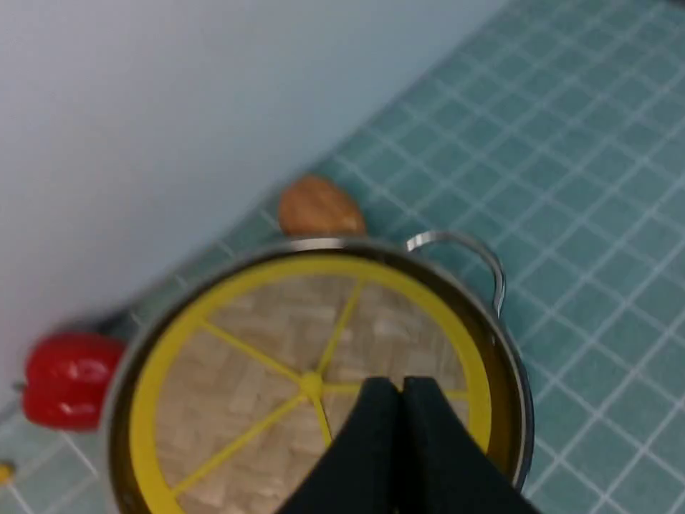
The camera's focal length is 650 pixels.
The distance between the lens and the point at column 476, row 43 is 0.688 meters.
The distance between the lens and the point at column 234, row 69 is 0.425 meters.
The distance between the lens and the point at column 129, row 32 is 0.353 meters.
